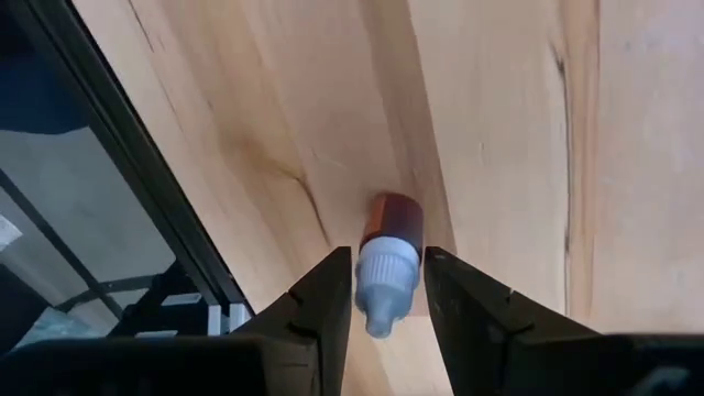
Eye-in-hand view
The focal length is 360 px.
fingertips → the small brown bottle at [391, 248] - 0.5 inches
